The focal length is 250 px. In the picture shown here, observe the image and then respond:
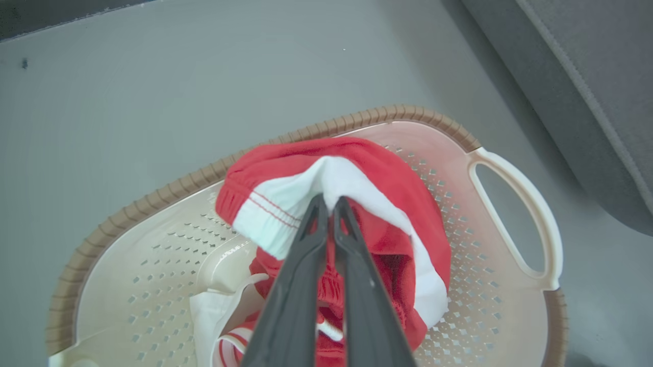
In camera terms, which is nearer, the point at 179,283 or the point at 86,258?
the point at 86,258

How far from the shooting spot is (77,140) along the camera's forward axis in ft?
0.92

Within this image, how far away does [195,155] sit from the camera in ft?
0.99

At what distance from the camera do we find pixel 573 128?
0.967 ft

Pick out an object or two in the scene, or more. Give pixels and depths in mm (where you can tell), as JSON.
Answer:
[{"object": "looped handle", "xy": [533, 209], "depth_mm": 169}, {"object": "clothing", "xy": [393, 174]}]

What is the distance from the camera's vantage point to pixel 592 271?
373 mm

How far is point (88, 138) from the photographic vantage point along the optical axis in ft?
0.93

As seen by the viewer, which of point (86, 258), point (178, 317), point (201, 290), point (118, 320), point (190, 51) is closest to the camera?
point (86, 258)

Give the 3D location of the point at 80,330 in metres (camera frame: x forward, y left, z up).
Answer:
(0.118, 0.125, -0.069)

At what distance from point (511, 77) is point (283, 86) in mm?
376

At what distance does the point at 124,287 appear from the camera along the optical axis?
5.92 inches

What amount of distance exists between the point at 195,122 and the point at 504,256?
0.36 m

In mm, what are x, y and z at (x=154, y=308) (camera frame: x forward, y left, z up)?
(190, 135, -89)

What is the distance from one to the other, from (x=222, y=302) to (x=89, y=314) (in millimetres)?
129

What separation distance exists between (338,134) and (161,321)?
0.670 ft

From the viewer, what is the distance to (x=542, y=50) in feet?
0.94

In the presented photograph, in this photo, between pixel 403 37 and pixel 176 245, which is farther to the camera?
pixel 403 37

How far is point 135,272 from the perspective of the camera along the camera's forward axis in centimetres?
15.7
